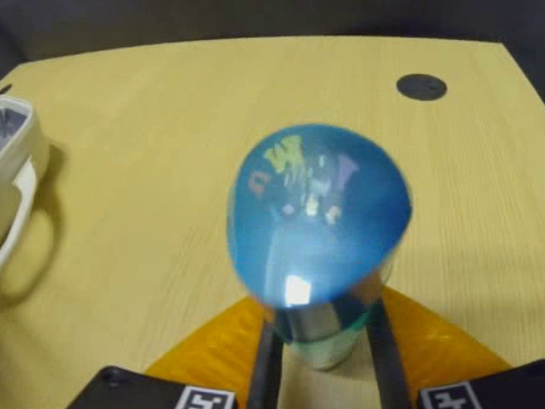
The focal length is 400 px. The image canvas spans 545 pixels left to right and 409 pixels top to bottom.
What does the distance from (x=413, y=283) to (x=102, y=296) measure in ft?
0.69

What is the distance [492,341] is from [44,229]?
358 millimetres

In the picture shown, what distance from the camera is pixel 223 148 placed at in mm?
361

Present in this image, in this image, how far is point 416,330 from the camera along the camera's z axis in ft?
0.37

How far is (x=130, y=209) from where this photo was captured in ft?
1.05

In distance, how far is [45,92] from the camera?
52.7cm

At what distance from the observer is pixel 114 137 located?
398 millimetres

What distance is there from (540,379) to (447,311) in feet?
0.50

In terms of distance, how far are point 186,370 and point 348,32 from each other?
582mm

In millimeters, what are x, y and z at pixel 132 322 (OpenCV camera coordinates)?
(-94, 91, 245)

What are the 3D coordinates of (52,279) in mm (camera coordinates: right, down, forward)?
(-175, 72, 278)

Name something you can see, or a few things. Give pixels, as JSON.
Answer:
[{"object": "rounded blue cap", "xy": [319, 217]}]

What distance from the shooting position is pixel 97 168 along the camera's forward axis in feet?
1.20

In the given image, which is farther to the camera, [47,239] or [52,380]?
[47,239]

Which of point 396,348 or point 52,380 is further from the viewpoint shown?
point 52,380

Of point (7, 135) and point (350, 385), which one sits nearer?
point (350, 385)

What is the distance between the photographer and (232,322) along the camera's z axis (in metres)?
0.13

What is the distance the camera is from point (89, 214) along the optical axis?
1.062 feet
